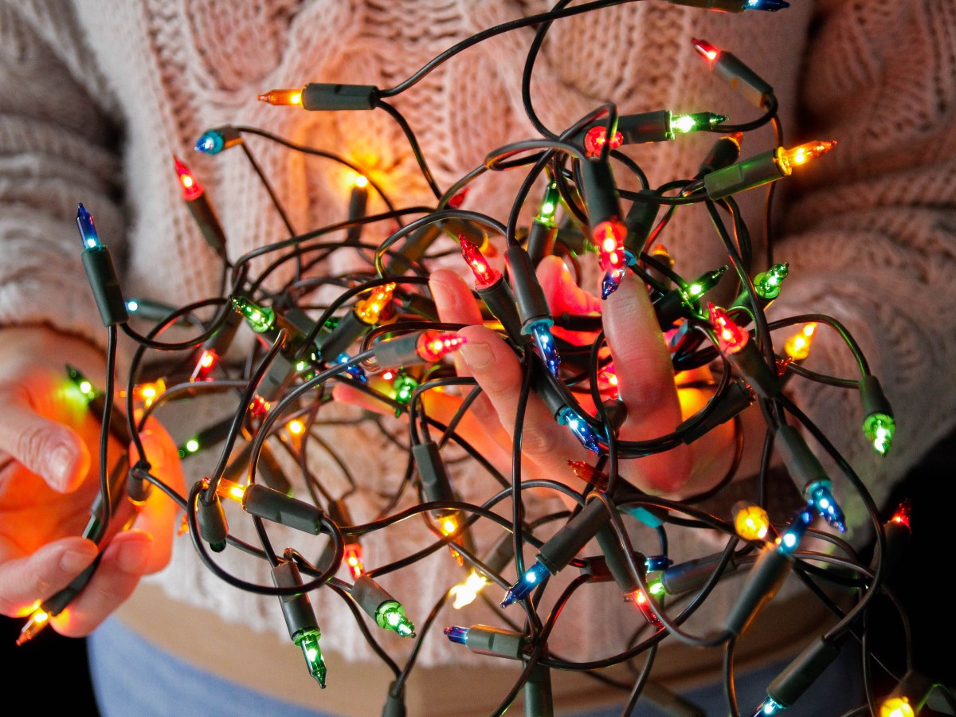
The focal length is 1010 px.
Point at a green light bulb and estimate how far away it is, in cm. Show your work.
Pixel: (311, 653)
Endpoints: (304, 630), (324, 688)
Apparent size = sqrt((324 - 304)**2 + (688 - 630)**2) = 61 px
Real size ~ 2.3 cm
Depth = focal length * real size / apparent size = 1010 * 2.3 / 61 = 38.1 cm
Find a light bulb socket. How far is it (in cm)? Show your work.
Pixel: (757, 589)
Endpoints: (730, 632), (781, 553)
Apparent size = sqrt((781 - 730)**2 + (632 - 553)**2) = 94 px
Real size ~ 3.1 cm
Depth = focal length * real size / apparent size = 1010 * 3.1 / 94 = 33.3 cm
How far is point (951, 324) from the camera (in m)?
0.56
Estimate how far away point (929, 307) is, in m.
0.56
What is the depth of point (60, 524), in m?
0.53
